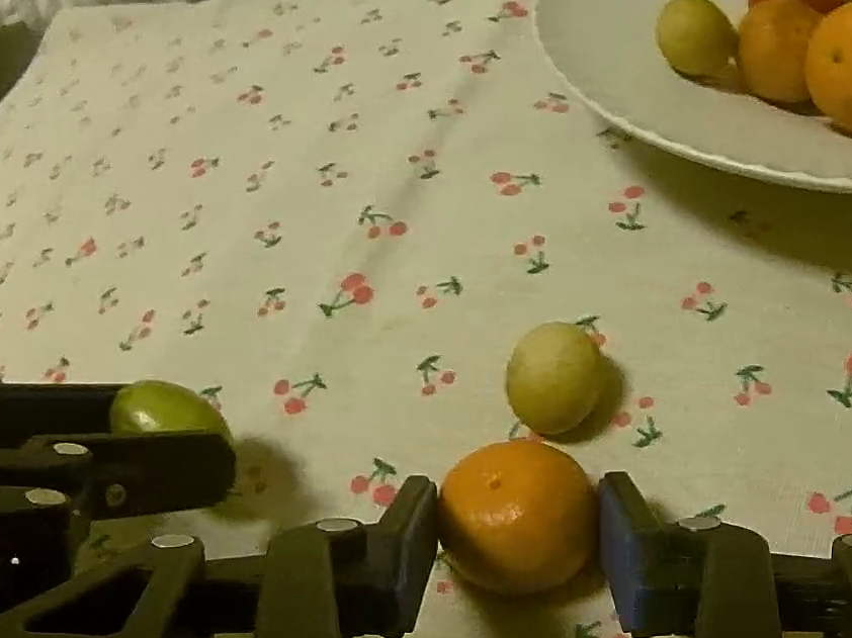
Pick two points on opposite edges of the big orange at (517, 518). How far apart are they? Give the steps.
Actual size ≈ 2.9 cm
Opposite edges: (509, 441), (526, 593)
Apparent size = √((526 - 509)² + (593 - 441)²) = 153 px
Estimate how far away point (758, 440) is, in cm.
17.3
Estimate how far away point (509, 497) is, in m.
0.13
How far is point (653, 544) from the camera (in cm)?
10.0
